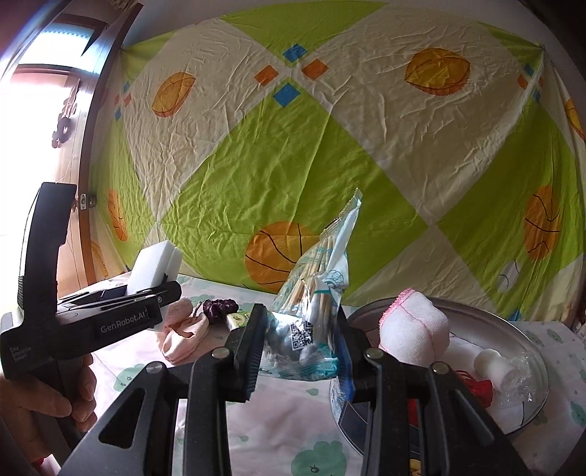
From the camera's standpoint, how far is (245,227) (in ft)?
1.304

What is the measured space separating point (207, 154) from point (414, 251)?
423 millimetres

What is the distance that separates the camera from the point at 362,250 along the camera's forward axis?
366mm

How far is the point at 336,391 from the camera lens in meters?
0.182

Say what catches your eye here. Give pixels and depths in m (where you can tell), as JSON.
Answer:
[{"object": "small white roll", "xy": [489, 363]}, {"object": "dark purple scrunchie", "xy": [218, 308], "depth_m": 0.321}, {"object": "green pack", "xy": [238, 319], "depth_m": 0.307}, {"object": "round metal tin", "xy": [488, 326]}]

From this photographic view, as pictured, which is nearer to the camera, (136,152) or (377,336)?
(377,336)

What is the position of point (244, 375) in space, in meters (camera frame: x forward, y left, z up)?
(0.069, 0.018, -0.043)

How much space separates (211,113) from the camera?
14.23 inches

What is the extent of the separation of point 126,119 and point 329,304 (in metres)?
0.732

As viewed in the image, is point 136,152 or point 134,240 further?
point 134,240

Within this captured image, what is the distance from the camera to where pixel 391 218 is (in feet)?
1.095

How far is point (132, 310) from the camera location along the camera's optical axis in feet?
0.351

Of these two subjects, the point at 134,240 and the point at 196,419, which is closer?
the point at 196,419

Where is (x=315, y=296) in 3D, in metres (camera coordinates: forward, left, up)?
(0.103, -0.009, -0.021)

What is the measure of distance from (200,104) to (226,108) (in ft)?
0.233

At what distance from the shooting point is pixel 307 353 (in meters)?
0.089

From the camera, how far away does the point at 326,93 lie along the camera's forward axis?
0.997 ft

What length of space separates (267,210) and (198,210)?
0.153m
